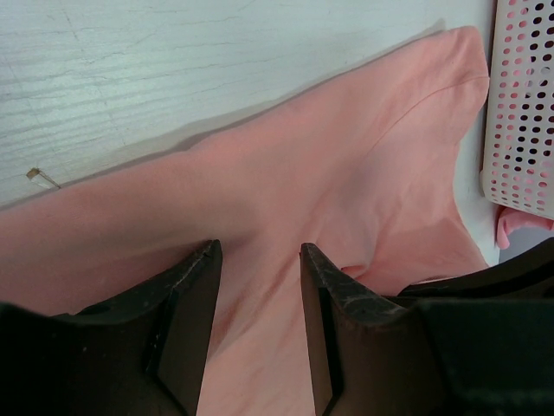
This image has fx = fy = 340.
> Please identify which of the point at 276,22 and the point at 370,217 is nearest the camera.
The point at 276,22
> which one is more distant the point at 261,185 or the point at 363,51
The point at 363,51
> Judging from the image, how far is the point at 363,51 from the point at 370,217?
About 10.5 cm
